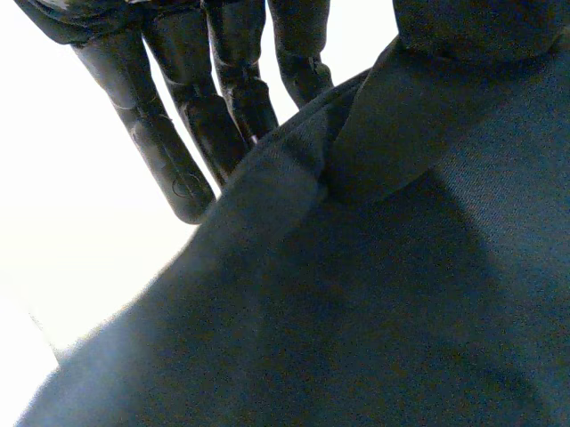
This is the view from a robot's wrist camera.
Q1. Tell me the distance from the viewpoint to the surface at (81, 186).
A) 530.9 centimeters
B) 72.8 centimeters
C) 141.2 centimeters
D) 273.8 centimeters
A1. B)

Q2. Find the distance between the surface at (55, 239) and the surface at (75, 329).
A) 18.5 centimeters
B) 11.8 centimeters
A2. A)

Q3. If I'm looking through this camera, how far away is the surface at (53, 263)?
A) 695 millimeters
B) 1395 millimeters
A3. A)

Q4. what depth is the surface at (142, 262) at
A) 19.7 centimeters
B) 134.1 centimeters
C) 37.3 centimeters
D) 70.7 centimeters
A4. D)

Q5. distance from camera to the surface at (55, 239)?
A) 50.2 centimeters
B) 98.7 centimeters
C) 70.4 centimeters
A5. C)

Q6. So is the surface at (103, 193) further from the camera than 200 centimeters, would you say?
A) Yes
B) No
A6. B)

